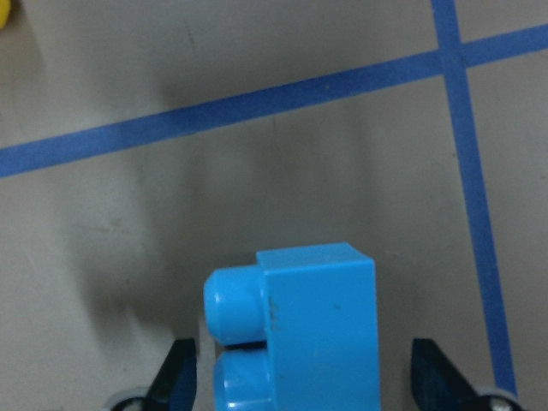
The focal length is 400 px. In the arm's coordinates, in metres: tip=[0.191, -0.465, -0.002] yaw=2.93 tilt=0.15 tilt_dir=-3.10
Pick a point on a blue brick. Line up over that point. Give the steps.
Blue brick: pixel (300, 333)
Going straight down, the gripper lands at: (307, 349)
Error right in the image ≈ -0.008 m
Error up in the image ≈ 0.019 m
Image right, in the arm's axes = (cos(yaw), sin(yaw)) = (cos(2.93), sin(2.93)) = (-0.978, 0.210)
Image up, in the arm's axes = (-sin(yaw), cos(yaw)) = (-0.210, -0.978)
Move = error right × image right + error up × image up = -0.008 × (-0.978, 0.210) + 0.019 × (-0.210, -0.978) = (0.004, -0.020) m
New position = tip + move = (0.191, -0.465) + (0.004, -0.020) = (0.195, -0.485) m
Distance to move = √(0.004² + (-0.020)²) = 0.02040 m
Already lined up (within 0.02 m)? 0.02040 ≥ 0.02, so no
